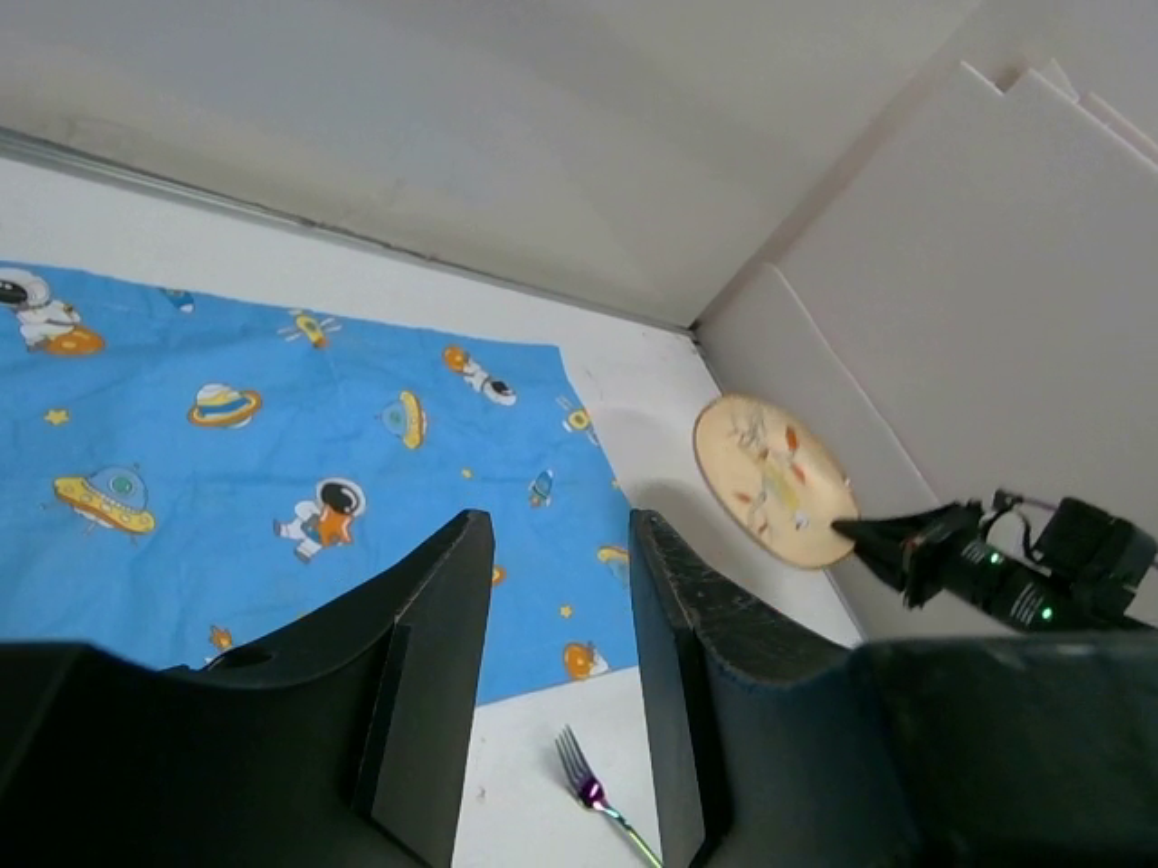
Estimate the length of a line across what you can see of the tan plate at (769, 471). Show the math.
Actual size ≈ 19.4 cm
Opposite edges: (705, 409), (848, 552)
Size in the image = √((848 − 705)² + (552 − 409)²) = 202 px
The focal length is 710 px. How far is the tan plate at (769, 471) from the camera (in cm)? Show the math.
Distance = focal length × actual size / size in the image = 710 × 19.4 / 202 = 68.2 cm
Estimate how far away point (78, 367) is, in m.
0.45
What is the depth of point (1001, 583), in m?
0.58
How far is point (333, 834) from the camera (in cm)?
6.5
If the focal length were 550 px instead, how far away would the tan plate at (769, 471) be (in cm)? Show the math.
Distance = focal length × actual size / size in the image = 550 × 19.4 / 202 = 52.8 cm
